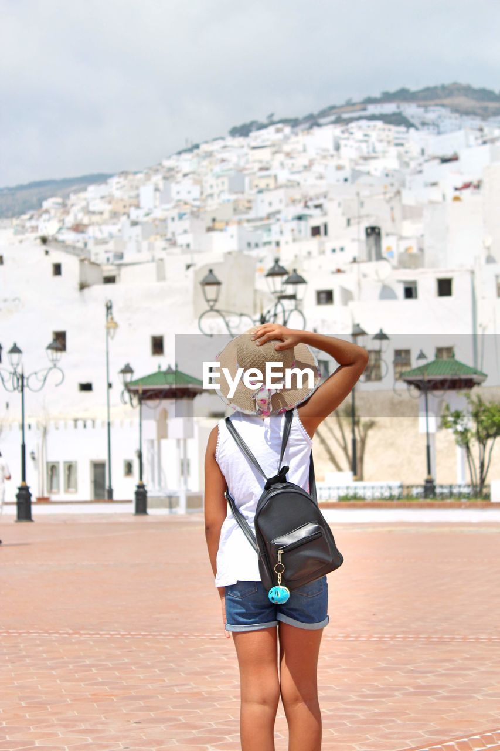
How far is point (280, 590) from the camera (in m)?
3.97
